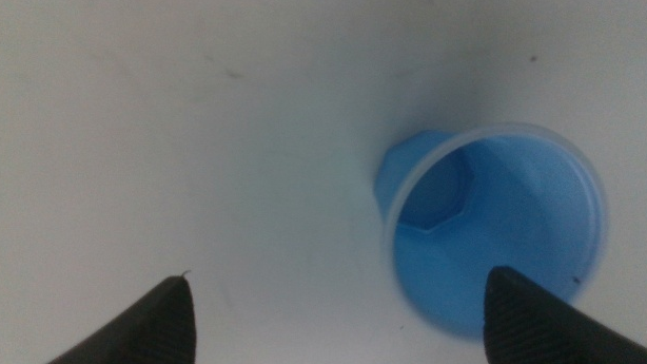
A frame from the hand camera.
Does the gap between the lens and the cup at (493, 231) exceed 10 cm? Yes or no? yes
Between the spot at (112, 112) and the spot at (285, 352), which is at greater depth? Use a full sentence. Comparing the spot at (285, 352) and the spot at (112, 112), the more distant object is the spot at (285, 352).
Say how far the cup at (493, 231) is from the spot at (62, 183). I need it in cm. Use a full sentence. The cup at (493, 231) and the spot at (62, 183) sit about 18.8 cm from each other.
What's the camera depth reading for the spot at (62, 183) in cm? Use a full sentence. In camera coordinates, the spot at (62, 183) has a depth of 20.8 cm.
Which is at less depth: the spot at (402, 348) or the spot at (301, 109)? Use a full sentence. The nearer to the camera, of the spot at (402, 348) and the spot at (301, 109), is the spot at (301, 109).
How far back from the lens is the spot at (474, 217) in cm? Use a full sentence. In this image, the depth of the spot at (474, 217) is roughly 21.8 cm.
Give me the depth of the spot at (305, 214). I need it in cm. Use a full sentence. As far as I can tell, the spot at (305, 214) is 22.0 cm from the camera.
I need the actual distance from the spot at (402, 348) to the spot at (285, 352), not the on-screen one. I need it in cm. Use a full sentence. The straight-line distance between the spot at (402, 348) and the spot at (285, 352) is 5.9 cm.
